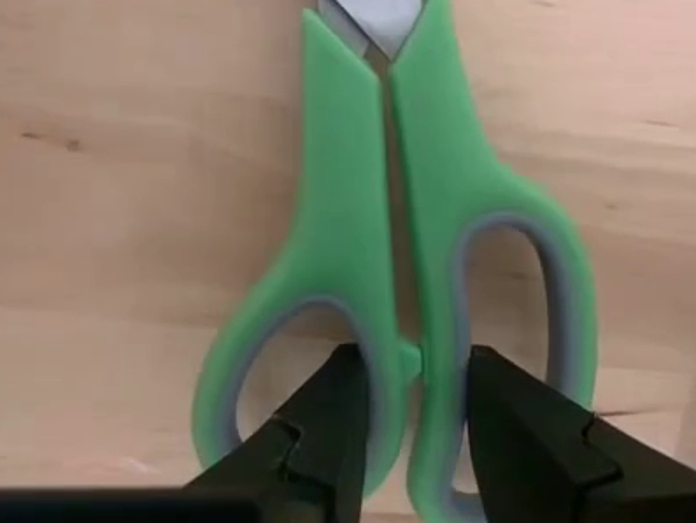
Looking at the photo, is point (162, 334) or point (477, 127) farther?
point (162, 334)

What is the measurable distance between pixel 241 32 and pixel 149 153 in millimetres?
30

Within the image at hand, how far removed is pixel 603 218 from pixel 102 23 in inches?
4.24

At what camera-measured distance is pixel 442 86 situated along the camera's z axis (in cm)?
10.1

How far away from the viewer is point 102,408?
0.128m

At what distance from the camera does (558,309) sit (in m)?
0.110

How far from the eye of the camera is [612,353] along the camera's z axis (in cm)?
12.4

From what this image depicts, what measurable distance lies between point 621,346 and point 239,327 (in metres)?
0.083

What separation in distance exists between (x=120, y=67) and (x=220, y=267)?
0.044m

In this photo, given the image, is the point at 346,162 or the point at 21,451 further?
the point at 21,451

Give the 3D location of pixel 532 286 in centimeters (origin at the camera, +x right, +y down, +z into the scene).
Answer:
(4.0, 0.6, 12.2)

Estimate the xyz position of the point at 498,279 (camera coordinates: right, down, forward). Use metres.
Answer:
(0.033, 0.004, 0.122)

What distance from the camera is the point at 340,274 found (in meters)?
0.103

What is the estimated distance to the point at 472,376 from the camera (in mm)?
96

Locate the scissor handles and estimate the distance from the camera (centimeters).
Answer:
[440,327], 10.5 centimeters

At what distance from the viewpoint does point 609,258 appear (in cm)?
11.9

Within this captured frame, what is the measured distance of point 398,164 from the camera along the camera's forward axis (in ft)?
0.363
